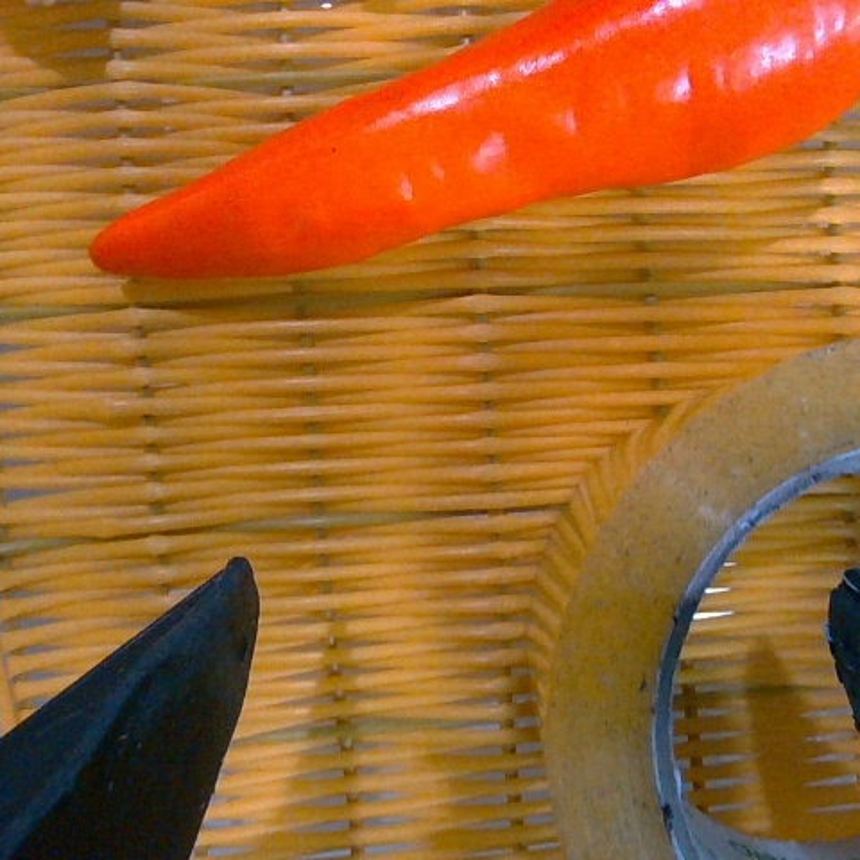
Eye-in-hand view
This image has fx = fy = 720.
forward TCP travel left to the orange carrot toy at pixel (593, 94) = 0.05 meters
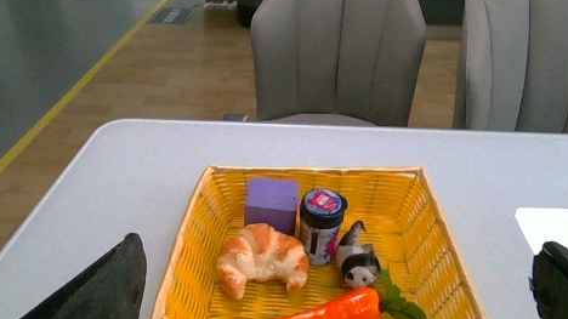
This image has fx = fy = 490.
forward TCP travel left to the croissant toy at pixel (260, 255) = 0.31 meters
